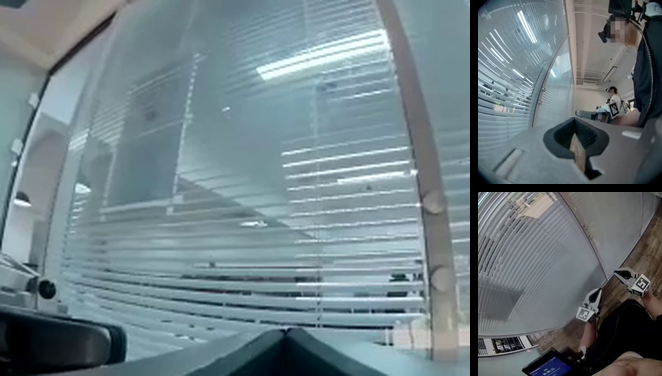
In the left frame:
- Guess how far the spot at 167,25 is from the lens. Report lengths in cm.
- Looks like 103.8 centimeters.
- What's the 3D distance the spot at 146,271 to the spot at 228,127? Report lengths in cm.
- roughly 39.9 centimeters
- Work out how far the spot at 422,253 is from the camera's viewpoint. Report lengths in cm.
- Its depth is about 33.3 centimeters.
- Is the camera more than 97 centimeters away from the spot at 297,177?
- no
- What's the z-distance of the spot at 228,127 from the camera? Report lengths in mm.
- The spot at 228,127 sits about 645 millimeters away.
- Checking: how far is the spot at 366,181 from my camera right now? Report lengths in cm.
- 42.7 centimeters, roughly.
